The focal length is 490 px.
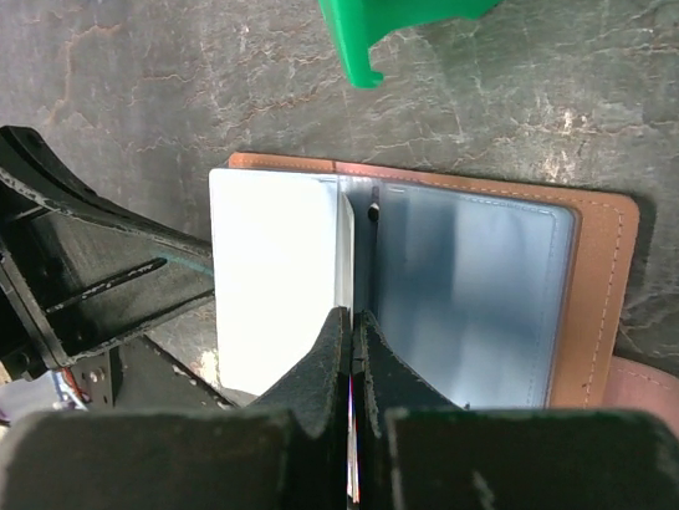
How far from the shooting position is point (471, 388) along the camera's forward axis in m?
0.152

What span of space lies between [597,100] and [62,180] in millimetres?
210

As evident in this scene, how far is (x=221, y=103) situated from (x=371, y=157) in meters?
0.089

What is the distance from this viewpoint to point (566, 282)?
127mm

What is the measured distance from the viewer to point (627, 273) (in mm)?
118

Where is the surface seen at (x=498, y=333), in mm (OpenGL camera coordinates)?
(47, -23, -142)

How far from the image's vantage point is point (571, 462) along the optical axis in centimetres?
3.1

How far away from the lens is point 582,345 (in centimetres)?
12.7

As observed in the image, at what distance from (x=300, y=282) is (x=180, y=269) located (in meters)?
0.059

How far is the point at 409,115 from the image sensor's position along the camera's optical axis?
0.154 meters

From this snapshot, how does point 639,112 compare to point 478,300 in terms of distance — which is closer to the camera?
point 639,112

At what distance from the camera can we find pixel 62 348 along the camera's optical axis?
0.657ft

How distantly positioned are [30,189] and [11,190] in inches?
0.45

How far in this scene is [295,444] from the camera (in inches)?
1.52

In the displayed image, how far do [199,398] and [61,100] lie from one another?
0.231 meters

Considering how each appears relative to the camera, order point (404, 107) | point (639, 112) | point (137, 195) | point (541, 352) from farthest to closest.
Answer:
point (137, 195) > point (404, 107) > point (541, 352) > point (639, 112)

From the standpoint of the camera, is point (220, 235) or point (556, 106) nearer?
point (556, 106)

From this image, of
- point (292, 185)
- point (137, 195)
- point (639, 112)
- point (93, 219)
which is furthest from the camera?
point (137, 195)

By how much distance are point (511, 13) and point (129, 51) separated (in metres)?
0.217

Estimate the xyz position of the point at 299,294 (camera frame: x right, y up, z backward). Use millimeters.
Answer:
(-15, -15, -189)

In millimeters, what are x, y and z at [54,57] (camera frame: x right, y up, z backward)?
(-196, 135, -342)

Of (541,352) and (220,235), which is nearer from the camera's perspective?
(541,352)

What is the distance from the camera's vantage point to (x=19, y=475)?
0.032 m
